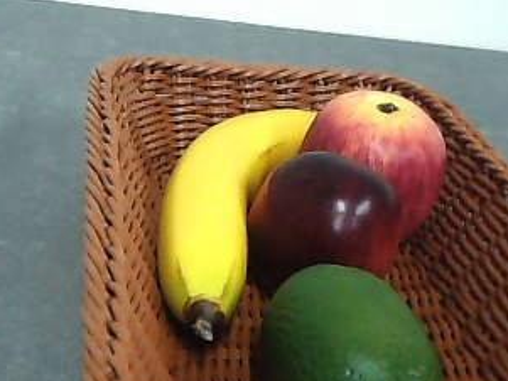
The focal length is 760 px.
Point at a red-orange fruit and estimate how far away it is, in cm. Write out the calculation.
Location: (383, 139)
Endpoints: (332, 101), (436, 197)
Size in the image = sqrt((436 - 332)**2 + (197 - 101)**2) = 142 px
Real size ~ 6.5 cm
Depth = focal length * real size / size in the image = 760 * 6.5 / 142 = 34.8 cm
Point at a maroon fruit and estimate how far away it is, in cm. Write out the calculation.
Location: (324, 214)
Endpoints: (248, 226), (400, 206)
Size in the image = sqrt((400 - 248)**2 + (226 - 206)**2) = 153 px
Real size ~ 6.1 cm
Depth = focal length * real size / size in the image = 760 * 6.1 / 153 = 30.3 cm
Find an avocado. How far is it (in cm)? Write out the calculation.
Location: (353, 359)
Endpoints: (255, 354), (437, 358)
Size in the image = sqrt((437 - 255)**2 + (358 - 354)**2) = 182 px
Real size ~ 6.0 cm
Depth = focal length * real size / size in the image = 760 * 6.0 / 182 = 25.1 cm
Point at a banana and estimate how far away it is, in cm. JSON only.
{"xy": [211, 211], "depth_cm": 31.1}
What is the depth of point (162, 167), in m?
0.408
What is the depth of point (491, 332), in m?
0.314
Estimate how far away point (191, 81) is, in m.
0.407
